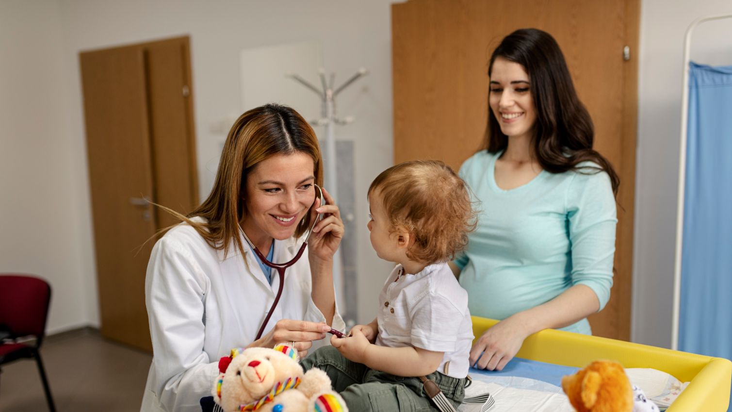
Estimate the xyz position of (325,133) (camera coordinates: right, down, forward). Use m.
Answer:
(-0.21, -0.38, 3.11)

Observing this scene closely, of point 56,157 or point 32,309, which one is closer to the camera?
point 32,309

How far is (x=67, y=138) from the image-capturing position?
4.71m

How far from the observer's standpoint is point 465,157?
106 inches

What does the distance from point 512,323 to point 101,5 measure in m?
4.17

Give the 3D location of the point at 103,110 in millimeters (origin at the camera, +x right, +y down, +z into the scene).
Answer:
(-1963, -715, 4422)

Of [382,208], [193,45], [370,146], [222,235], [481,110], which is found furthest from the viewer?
[193,45]

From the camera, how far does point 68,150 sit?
15.5 feet

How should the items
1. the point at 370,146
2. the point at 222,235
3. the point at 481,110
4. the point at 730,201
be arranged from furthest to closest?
the point at 370,146 > the point at 481,110 > the point at 730,201 > the point at 222,235

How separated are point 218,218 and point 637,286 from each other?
71.5 inches

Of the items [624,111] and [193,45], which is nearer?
[624,111]

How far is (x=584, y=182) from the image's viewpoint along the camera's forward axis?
150 cm

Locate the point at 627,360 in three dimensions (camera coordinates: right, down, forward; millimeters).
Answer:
(570, 337, 1288)

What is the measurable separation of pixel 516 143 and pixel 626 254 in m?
1.00

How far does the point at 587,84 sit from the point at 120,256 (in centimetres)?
361

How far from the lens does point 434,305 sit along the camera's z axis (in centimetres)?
109

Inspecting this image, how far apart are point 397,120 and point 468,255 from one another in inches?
53.1

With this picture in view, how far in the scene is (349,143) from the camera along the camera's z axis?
3311 millimetres

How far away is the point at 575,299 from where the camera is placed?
1.44 meters

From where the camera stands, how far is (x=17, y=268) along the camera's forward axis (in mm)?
4402

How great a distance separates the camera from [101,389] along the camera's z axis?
3682 millimetres

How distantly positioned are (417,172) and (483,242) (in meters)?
0.56

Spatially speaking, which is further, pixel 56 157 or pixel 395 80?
pixel 56 157
